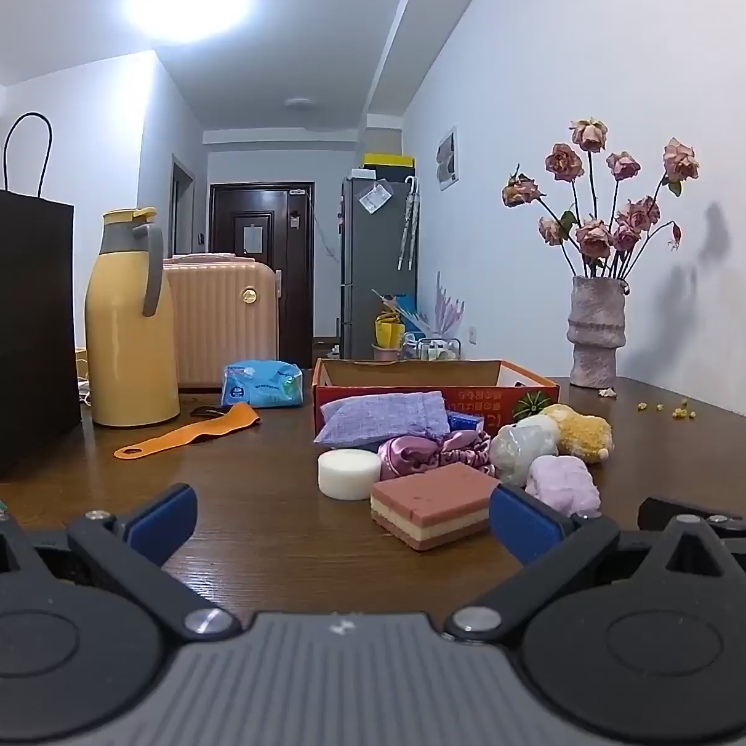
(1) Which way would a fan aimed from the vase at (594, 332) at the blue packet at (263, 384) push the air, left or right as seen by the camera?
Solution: left
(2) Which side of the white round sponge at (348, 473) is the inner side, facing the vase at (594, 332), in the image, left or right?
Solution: right
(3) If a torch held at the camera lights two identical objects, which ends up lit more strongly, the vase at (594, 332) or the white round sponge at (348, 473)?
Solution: the white round sponge
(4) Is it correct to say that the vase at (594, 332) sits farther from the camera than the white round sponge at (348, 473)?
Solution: yes
